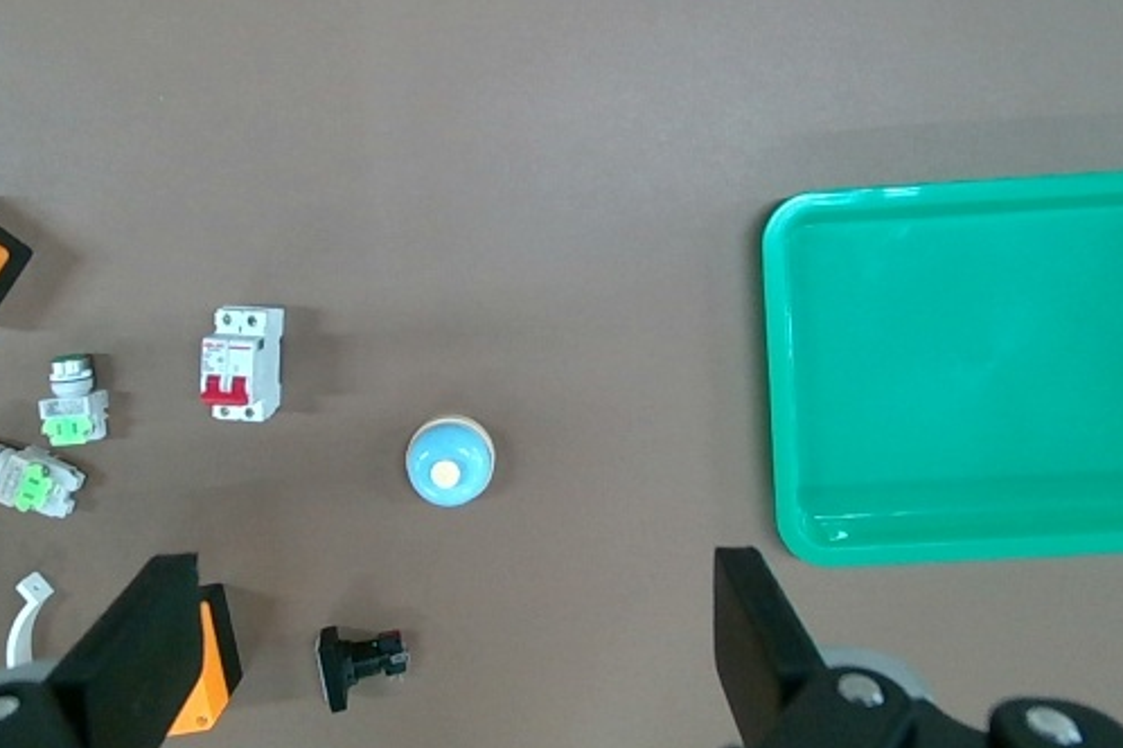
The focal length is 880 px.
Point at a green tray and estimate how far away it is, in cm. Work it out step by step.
Location: (1002, 352)
Edge pixels: (994, 180), (1014, 556)
Apparent size = √((1014 − 994)² + (556 − 180)²) = 377 px
Real size ≈ 26.5 cm
Depth = focal length × real size / apparent size = 880 × 26.5 / 377 = 61.9 cm
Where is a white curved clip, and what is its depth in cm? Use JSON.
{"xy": [37, 589], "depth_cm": 65.4}
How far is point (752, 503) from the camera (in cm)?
63.9
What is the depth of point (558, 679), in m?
0.65
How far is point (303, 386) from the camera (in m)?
0.65
